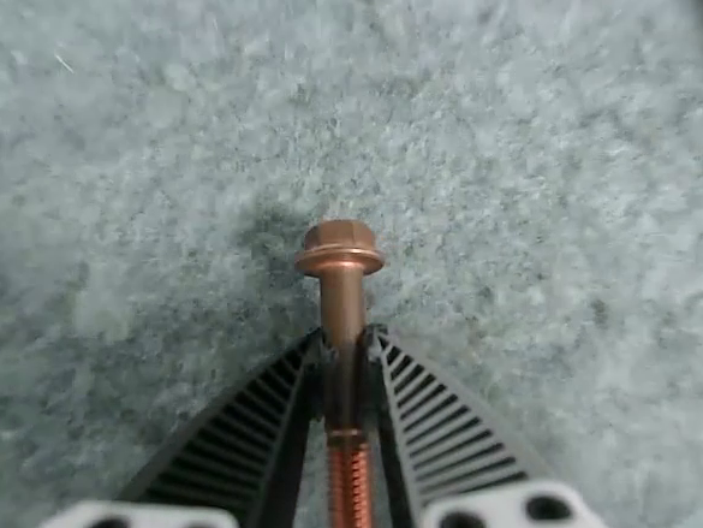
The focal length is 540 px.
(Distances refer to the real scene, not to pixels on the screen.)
Query: Estimate the distance that separates point x=457, y=247 and point x=472, y=161.
Result: 1.0 inches
Query: Estimate the distance that separates point x=555, y=47 and point x=636, y=396.
Result: 4.2 inches
Query: Estimate the distance that separates point x=505, y=449 and point x=262, y=308.
Result: 3.1 inches
Query: How far is point x=555, y=47 from where the picture was taken?
Result: 6.6 inches
Query: how about point x=457, y=247, is it farther than 11 inches from the camera
Reply YES or NO.
Result: NO
Query: What depth would a depth sensor at the camera report for point x=505, y=449?
Result: 3.4 inches
Query: In this picture, how far from the camera is point x=472, y=161?
Result: 6.2 inches
